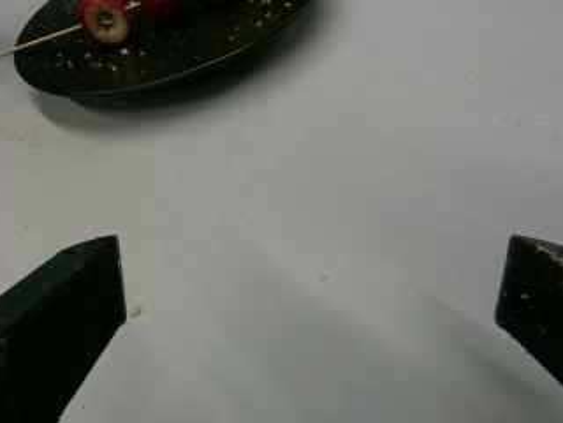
Can you tell me whether the point at 162,36 or the point at 289,289 is closer to the camera? Answer: point at 289,289
I'm checking: the point at 386,395 further than 20cm from the camera? Yes or no? Answer: No
Which is the more faraway one, the point at 555,259 or the point at 359,184? Answer: point at 359,184
Please tell me the depth of the point at 292,376 as seen from the camera. In centimeters, please. Number only. Answer: 11.4
How far away does the point at 521,371 sit from the point where this was shot in centimeters? Number only. Answer: 10.4
